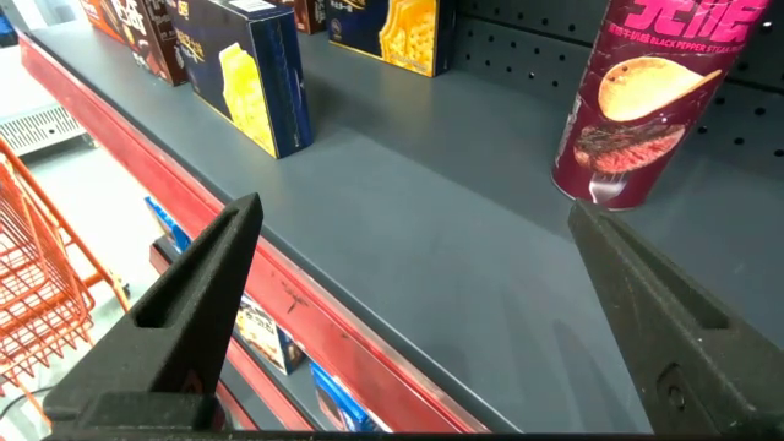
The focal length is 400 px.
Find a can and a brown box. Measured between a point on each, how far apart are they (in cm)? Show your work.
Can: at (670, 42), depth ~ 22.4 cm
Brown box: at (148, 32), depth ~ 39.9 cm
Offset in the image plane ~ 40.8 cm
Depth offset = 39.9 - 22.4 = 17.5 cm
Straight-line distance = sqrt(offset in the image plane**2 + depth offset**2) = sqrt(40.8**2 + 17.5**2) = 44.4 cm
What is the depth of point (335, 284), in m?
0.25
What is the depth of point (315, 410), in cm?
59.9
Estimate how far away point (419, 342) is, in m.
0.22
